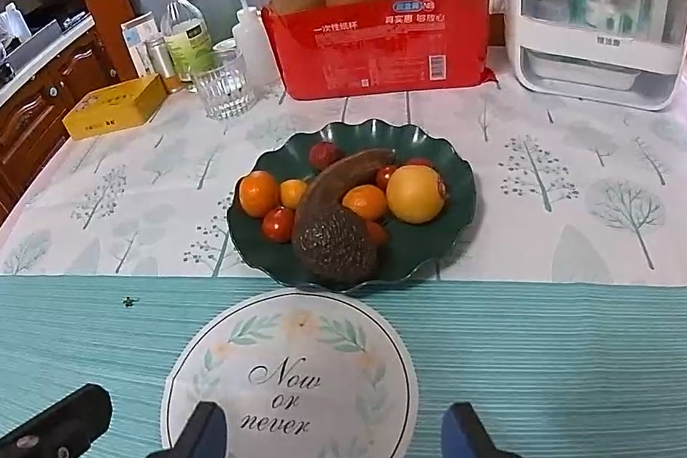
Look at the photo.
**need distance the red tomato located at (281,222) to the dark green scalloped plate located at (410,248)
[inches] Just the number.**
4.7

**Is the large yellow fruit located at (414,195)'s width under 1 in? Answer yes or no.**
no

